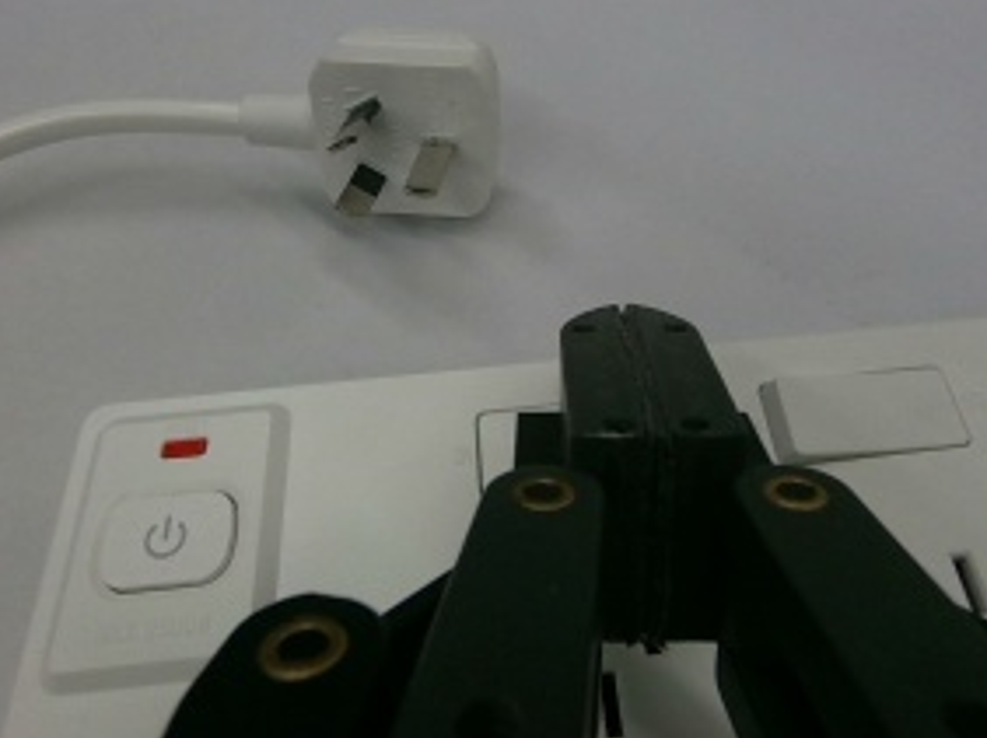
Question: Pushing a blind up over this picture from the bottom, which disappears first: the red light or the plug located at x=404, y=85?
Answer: the red light

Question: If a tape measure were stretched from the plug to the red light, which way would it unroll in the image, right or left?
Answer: left

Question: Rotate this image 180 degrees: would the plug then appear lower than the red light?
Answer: yes

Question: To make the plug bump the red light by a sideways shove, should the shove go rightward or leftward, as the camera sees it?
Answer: leftward

